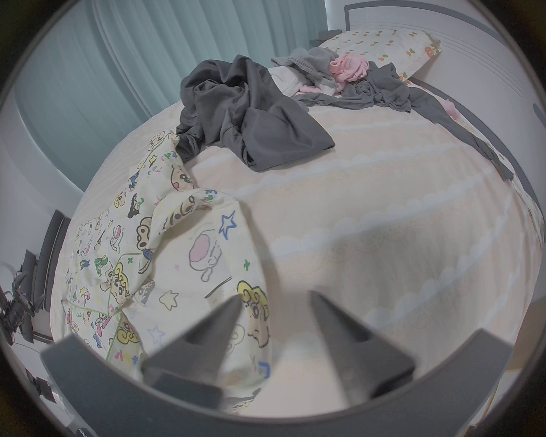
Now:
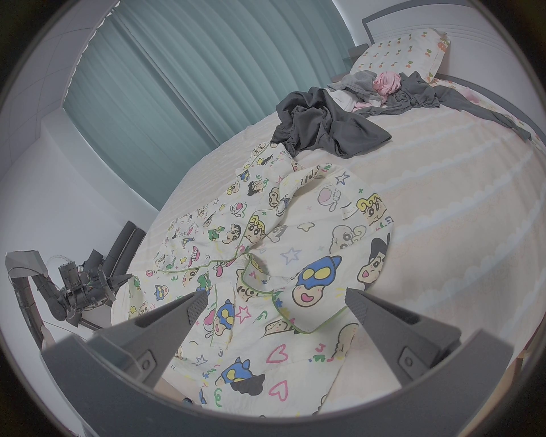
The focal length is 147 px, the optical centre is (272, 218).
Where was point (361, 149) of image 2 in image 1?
[279, 161]
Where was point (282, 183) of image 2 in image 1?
[156, 210]
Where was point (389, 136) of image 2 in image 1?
[331, 145]
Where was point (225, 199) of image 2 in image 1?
[113, 214]
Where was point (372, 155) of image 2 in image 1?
[296, 173]
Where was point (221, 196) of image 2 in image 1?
[111, 207]
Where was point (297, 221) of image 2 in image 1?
[164, 284]
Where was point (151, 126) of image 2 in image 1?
[82, 95]
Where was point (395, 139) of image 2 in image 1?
[339, 149]
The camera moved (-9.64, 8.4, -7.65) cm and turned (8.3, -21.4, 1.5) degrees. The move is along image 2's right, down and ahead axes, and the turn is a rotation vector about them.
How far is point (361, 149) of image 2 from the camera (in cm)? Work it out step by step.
Match in image 1: (279, 161)
Lens distortion: too large to triangulate
Depth by eye ~ 22.9 cm
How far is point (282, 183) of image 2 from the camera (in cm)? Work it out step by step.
Match in image 1: (156, 210)
Lens distortion: too large to triangulate
Depth by eye ~ 26.6 cm
